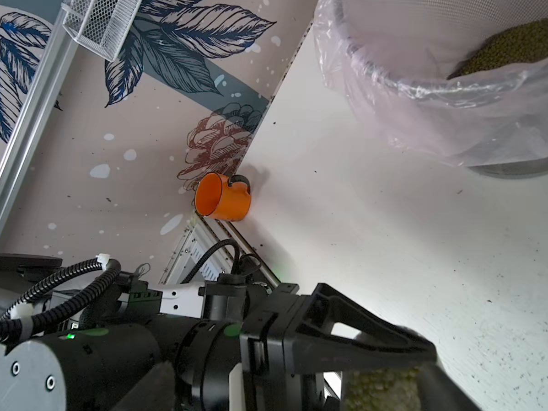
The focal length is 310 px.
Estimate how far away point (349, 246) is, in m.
0.507
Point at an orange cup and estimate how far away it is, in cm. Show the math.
Pixel: (222, 200)
Edges: (195, 194), (251, 199)
Span in pixels = √((251 − 195)² + (199 − 194)²) = 56 px
True span ≈ 11.6 cm
Depth = focal length × true span / span in pixels = 310 × 11.6 / 56 = 64.2 cm
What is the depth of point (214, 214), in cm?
60.9
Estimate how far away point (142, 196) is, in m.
0.682
